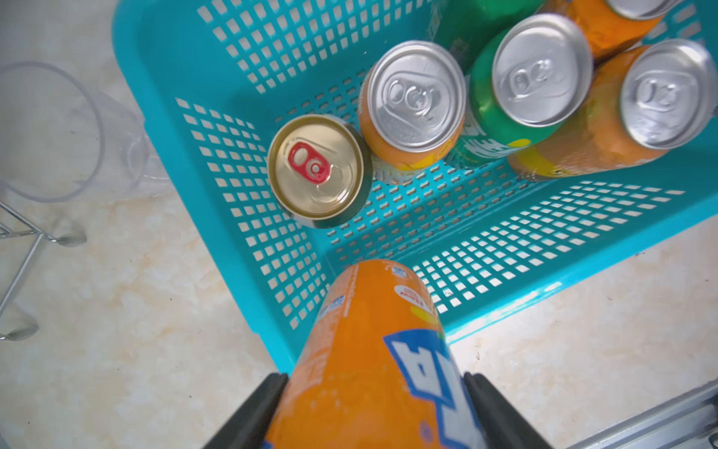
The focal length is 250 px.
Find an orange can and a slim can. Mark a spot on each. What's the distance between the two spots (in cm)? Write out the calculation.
Orange can: at (412, 105), depth ≈ 13.4 cm
Slim can: at (529, 78), depth ≈ 13.1 cm
Difference across the image ≈ 6.2 cm
Depth difference = 13.4 − 13.1 = 0.3 cm
Straight-line distance = √(difference across the image² + depth difference²) = √(6.2² + 0.3²) = 6.2 cm
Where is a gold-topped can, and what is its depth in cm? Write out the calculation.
Position in the image: (320, 172)
Edges: (267, 171), (372, 171)
Size in the image = 372 − 267 = 105 px
Real size ≈ 5.9 cm
Distance = focal length × real size ÷ size in the image = 250 × 5.9 ÷ 105 = 14.0 cm
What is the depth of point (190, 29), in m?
0.156
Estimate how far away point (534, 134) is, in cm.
14.3
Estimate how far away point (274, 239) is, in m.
0.196
